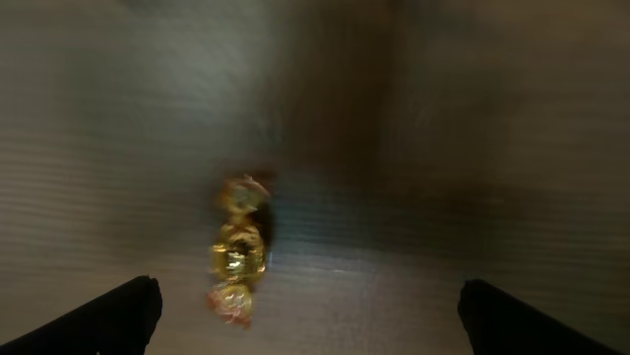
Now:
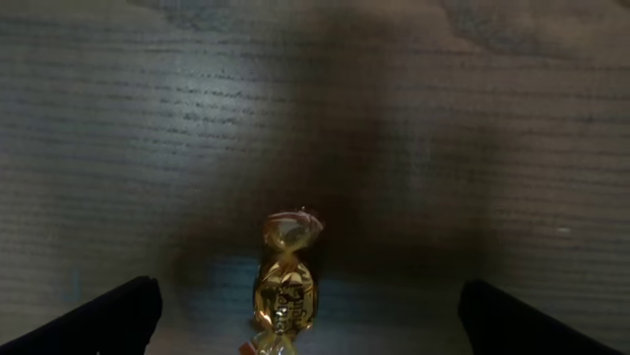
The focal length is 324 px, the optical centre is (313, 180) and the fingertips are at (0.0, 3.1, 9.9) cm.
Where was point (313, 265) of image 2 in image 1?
[266, 226]
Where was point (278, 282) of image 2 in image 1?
[230, 241]
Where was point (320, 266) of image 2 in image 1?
[274, 223]
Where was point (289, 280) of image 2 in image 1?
[240, 239]
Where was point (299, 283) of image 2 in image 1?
[248, 242]
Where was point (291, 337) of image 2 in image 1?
[247, 286]
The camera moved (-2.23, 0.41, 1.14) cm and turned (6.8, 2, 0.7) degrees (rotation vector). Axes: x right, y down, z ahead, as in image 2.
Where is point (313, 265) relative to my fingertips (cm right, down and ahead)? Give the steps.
Same point in image 1: (266, 226)
Lens distortion: small
With the camera's turn undone = (266, 226) rotated by (-6.8, -2, -0.7) degrees = (254, 267)
Parallax in x = 254 - 313 = -59 px
Pixels from centre = 254 - 313 = -59 px
Depth = (focal length * move right - pixels from centre * move ahead) / parallax = (324 * (-2.23) - (-59) * 1.14) / (-59) = (-722.52 - (-67.26)) / (-59) = -655.26 / (-59) = 11.1 cm
Right of the camera = (x - centre x) * depth / focal length = (313 - 313) * 11.1 / 324 = 0.0 cm
Down from the camera = (y - centre y) * depth / focal length = (265 - 180) * 11.1 / 324 = 2.9 cm
Offset = (right, down, depth) - fingertips = (0.0, 2.9, 11.1) - (0.0, 3.1, 9.9) = (0.0, -0.2, 1.2) cm
Between the fingers? maybe
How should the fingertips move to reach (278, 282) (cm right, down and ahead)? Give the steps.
Same point in image 1: (230, 241)
Lens distortion: small
With the camera's turn undone = (230, 241) rotated by (-6.8, -2, -0.7) degrees = (216, 284)
Parallax in x = 216 - 278 = -62 px
Pixels from centre = 216 - 313 = -97 px
Depth = (focal length * move right - pixels from centre * move ahead) / parallax = (324 * (-2.23) - (-97) * 1.14) / (-62) = (-722.52 - (-110.58)) / (-62) = -611.94 / (-62) = 9.9 cm
Right of the camera = (x - centre x) * depth / focal length = (278 - 313) * 9.9 / 324 = -1.1 cm
Down from the camera = (y - centre y) * depth / focal length = (282 - 180) * 9.9 / 324 = 3.1 cm
Offset = (right, down, depth) - fingertips = (-1.1, 3.1, 9.9) - (0.0, 3.1, 9.9) = (-1.1, 0.0, 0.0) cm
Between the fingers? yes
